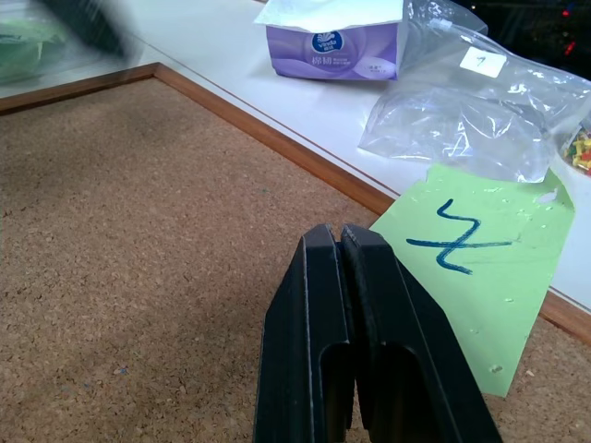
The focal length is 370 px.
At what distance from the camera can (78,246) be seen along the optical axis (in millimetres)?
164

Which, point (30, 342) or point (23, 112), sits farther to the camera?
point (23, 112)

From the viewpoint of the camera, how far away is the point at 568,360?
0.156m

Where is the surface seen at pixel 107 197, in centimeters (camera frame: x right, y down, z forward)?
(-9.6, -1.2, 18.9)

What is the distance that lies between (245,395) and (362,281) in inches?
3.29

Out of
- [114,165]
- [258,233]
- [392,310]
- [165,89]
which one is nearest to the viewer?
[392,310]

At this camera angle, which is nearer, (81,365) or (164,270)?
(81,365)

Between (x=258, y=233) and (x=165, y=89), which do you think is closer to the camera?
(x=258, y=233)

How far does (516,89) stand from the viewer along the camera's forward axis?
0.367 meters

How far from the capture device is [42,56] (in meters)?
0.298

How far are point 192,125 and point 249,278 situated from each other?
0.444 feet

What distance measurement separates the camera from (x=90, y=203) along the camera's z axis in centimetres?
18.4

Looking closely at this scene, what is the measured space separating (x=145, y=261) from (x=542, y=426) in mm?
173

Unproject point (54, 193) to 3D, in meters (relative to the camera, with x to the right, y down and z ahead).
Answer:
(-0.122, -0.014, 0.186)

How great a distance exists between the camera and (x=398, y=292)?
67mm

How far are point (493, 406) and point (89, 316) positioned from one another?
160mm

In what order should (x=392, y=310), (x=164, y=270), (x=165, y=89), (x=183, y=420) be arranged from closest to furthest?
1. (x=392, y=310)
2. (x=183, y=420)
3. (x=164, y=270)
4. (x=165, y=89)

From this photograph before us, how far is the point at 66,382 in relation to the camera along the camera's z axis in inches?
4.85

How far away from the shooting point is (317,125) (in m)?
0.296

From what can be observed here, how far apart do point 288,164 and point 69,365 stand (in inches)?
6.15

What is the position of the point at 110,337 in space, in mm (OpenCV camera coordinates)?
(-68, 44, 136)

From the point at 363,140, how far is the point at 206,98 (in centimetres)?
12.5

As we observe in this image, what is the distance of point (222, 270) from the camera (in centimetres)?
16.6
